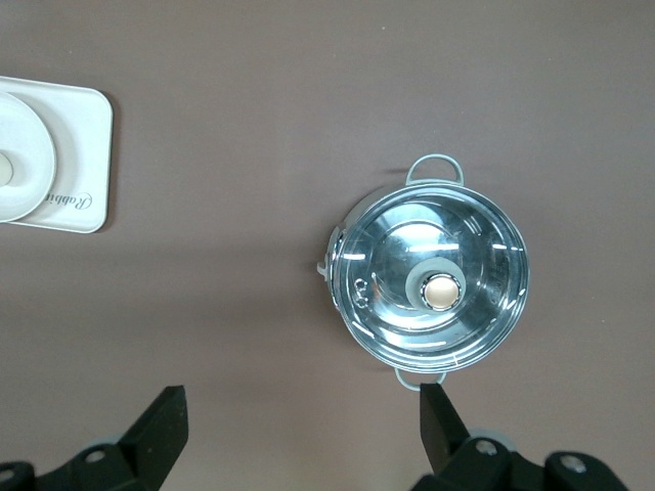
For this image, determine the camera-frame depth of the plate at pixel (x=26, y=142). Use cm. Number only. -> 60.6
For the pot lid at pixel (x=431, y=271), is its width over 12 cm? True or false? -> true
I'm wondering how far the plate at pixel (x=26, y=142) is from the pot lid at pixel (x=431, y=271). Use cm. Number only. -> 63.4
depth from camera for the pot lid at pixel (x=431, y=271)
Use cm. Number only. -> 44.4
